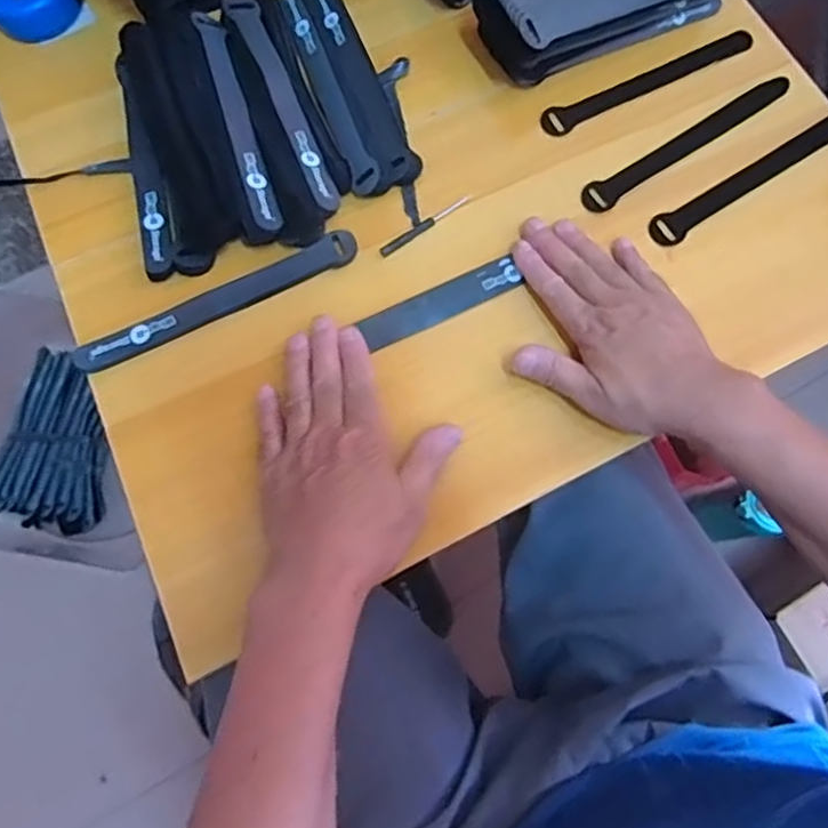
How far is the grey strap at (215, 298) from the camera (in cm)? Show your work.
Edge pixels: (77, 367), (355, 241)
Actual size across the view ≈ 21.5 cm
Apparent size = √((355 − 77)² + (367 − 241)²) = 305 px
Focal length ≈ 710 px
Depth = focal length × actual size / apparent size = 710 × 21.5 / 305 = 50.0 cm
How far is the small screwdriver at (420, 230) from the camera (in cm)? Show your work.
Edge pixels: (380, 254), (468, 196)
Actual size across the view ≈ 7.9 cm
Apparent size = √((468 − 380)² + (254 − 196)²) = 105 px
Depth = focal length × actual size / apparent size = 710 × 7.9 / 105 = 53.4 cm
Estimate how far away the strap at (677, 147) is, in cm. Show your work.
Edge pixels: (583, 206), (789, 85)
Actual size across the view ≈ 19.1 cm
Apparent size = √((789 − 583)² + (206 − 85)²) = 239 px
Depth = focal length × actual size / apparent size = 710 × 19.1 / 239 = 56.7 cm
